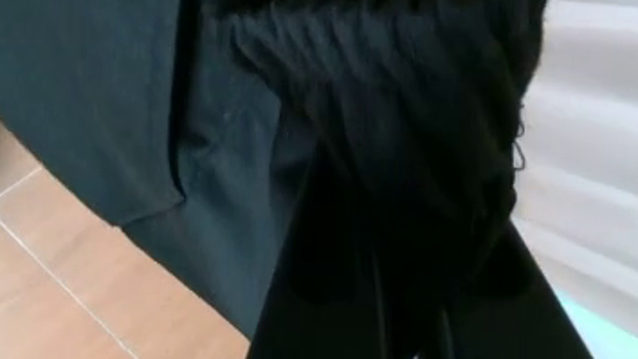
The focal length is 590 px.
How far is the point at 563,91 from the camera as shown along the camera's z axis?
86.7 cm

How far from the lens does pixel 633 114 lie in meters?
0.77

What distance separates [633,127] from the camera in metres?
0.79

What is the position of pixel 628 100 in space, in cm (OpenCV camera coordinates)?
(41.8, -10.7, 75.9)

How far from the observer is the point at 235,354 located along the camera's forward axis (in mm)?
1346

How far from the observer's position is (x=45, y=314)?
3.658 ft

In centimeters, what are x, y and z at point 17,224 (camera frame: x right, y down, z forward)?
(-53.0, 7.9, 104.1)

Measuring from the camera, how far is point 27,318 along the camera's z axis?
110.1cm

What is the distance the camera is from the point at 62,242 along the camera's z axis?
1.09 metres

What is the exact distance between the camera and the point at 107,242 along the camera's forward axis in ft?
3.71

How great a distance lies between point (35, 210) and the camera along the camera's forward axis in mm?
1048

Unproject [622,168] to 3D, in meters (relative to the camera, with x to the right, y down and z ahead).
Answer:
(0.464, -0.016, 0.865)
